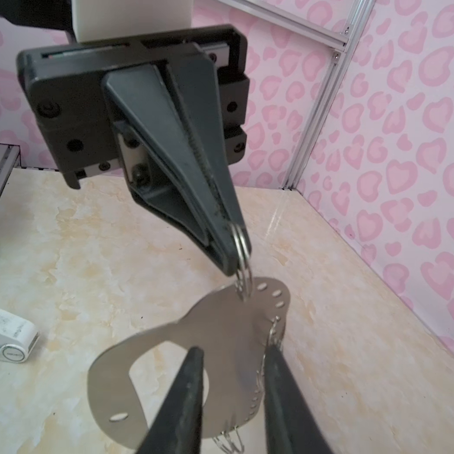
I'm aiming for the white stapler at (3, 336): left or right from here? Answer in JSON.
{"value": "left"}
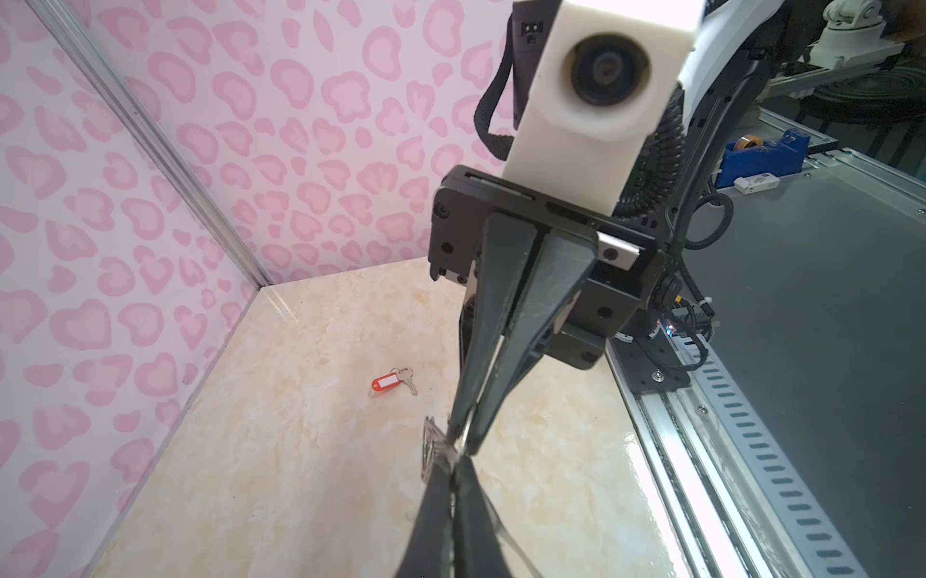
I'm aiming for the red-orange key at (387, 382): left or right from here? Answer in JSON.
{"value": "left"}
